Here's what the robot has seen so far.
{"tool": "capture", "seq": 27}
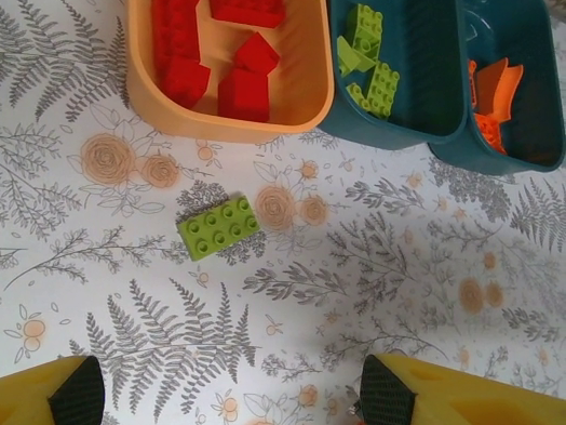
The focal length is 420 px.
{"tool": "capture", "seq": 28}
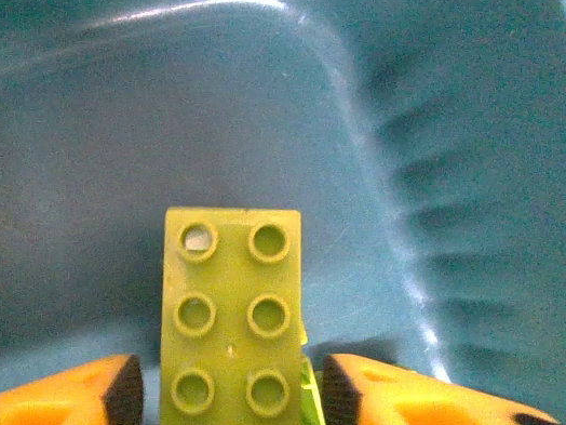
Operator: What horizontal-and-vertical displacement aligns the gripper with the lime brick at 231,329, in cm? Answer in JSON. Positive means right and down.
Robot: {"right_cm": 0.0, "down_cm": -1.7}
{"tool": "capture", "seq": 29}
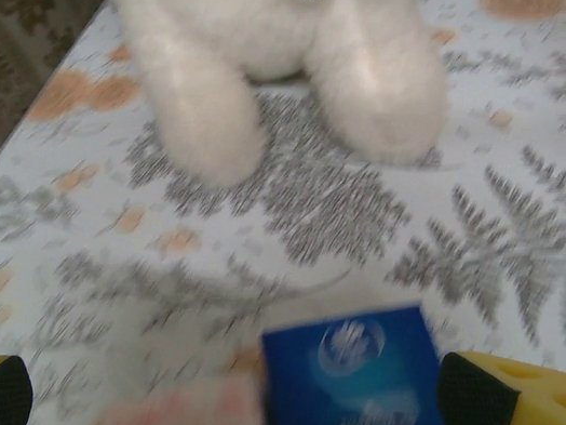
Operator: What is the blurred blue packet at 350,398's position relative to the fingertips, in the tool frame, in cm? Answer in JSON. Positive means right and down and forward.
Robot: {"right_cm": 3.4, "down_cm": 2.7, "forward_cm": 1.7}
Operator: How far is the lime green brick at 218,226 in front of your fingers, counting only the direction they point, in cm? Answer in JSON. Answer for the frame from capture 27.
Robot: {"answer_cm": 22.9}
